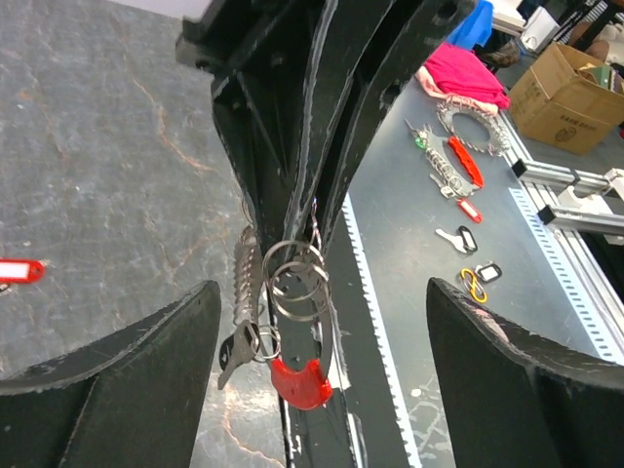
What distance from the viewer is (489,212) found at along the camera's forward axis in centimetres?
67.9

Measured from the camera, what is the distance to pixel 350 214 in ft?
1.85

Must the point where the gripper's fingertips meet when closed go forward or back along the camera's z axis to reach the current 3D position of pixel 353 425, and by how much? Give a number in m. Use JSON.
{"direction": "forward", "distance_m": 0.244}

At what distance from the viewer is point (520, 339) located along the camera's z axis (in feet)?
0.29

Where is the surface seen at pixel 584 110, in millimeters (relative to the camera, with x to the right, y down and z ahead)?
(1720, -779, 2579)

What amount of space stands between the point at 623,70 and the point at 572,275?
10.726 ft

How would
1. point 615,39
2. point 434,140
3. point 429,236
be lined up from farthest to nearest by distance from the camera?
point 615,39 > point 434,140 > point 429,236

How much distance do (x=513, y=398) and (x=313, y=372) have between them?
0.10 meters

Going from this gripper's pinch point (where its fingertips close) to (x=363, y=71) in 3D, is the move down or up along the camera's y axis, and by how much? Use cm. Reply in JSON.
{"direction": "up", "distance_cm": 7.6}

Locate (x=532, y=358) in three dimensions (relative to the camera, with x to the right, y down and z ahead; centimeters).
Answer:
(4.2, 2.4, 7.9)

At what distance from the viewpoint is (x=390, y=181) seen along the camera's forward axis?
63.6 cm

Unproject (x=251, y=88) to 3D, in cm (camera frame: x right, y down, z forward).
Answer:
(-2.3, -5.6, 16.4)

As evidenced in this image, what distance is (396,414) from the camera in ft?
1.36

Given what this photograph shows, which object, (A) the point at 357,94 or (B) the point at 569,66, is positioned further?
(B) the point at 569,66

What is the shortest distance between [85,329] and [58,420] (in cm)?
35.0

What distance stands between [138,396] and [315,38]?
111mm

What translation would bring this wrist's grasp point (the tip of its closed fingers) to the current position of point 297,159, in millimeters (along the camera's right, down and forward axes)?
(-8, -46, 4)

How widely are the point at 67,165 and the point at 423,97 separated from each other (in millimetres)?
645

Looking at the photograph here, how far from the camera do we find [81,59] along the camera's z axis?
0.57 m

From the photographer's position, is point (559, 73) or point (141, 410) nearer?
point (141, 410)

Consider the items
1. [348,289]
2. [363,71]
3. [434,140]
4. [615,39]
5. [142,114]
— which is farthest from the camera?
[615,39]

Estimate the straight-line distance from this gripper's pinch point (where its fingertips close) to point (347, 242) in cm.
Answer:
38.4

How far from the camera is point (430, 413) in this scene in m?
0.43

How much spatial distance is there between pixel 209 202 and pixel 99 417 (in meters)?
0.44

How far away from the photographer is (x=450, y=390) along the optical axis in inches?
4.62

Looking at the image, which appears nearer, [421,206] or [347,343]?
[347,343]

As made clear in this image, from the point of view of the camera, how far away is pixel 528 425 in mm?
73
